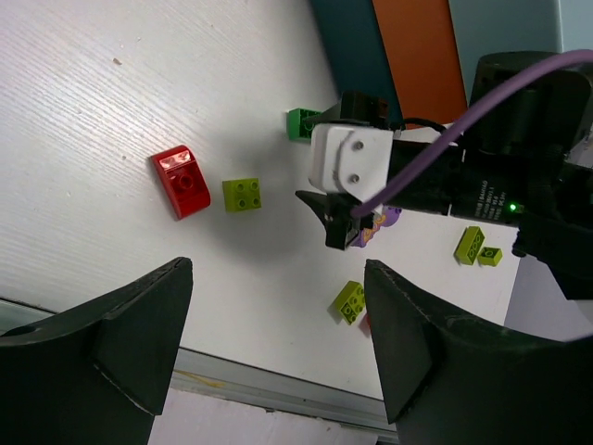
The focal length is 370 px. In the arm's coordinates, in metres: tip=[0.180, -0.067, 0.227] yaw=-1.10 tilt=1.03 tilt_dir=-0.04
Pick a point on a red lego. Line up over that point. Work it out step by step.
Red lego: pixel (176, 164)
Where the gripper would land: (129, 237)
Offset right in the picture ≈ 0.036 m
Offset up in the picture ≈ 0.064 m
Picture right, in the arm's axes = (cos(yaw), sin(yaw)) = (cos(-1.10), sin(-1.10)) = (0.454, -0.891)
Picture up, in the arm's axes = (-sin(yaw), cos(yaw)) = (0.891, 0.454)
Move = offset right · picture right + offset up · picture up = 0.036 · (0.454, -0.891) + 0.064 · (0.891, 0.454) = (0.073, -0.003) m
Target = tip + move = (0.180, -0.067) + (0.073, -0.003) = (0.253, -0.070) m
Length of the move = √(0.073² + (-0.003)²) = 0.073 m
Already lined up (within 0.02 m)? 0.073 ≥ 0.02, so no
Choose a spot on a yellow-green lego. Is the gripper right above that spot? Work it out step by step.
Yellow-green lego: pixel (242, 192)
Where the gripper would land: (129, 237)
Offset right in the picture ≈ 0.100 m
Offset up in the picture ≈ 0.041 m
Picture right, in the arm's axes = (cos(yaw), sin(yaw)) = (cos(-1.10), sin(-1.10)) = (0.454, -0.891)
Picture up, in the arm's axes = (-sin(yaw), cos(yaw)) = (0.891, 0.454)
Move = offset right · picture right + offset up · picture up = 0.100 · (0.454, -0.891) + 0.041 · (0.891, 0.454) = (0.082, -0.070) m
Target = tip + move = (0.180, -0.067) + (0.082, -0.070) = (0.262, -0.137) m
Length of the move = √(0.082² + (-0.070)²) = 0.108 m
Lined up (within 0.02 m)? 0.108 ≥ 0.02, so no
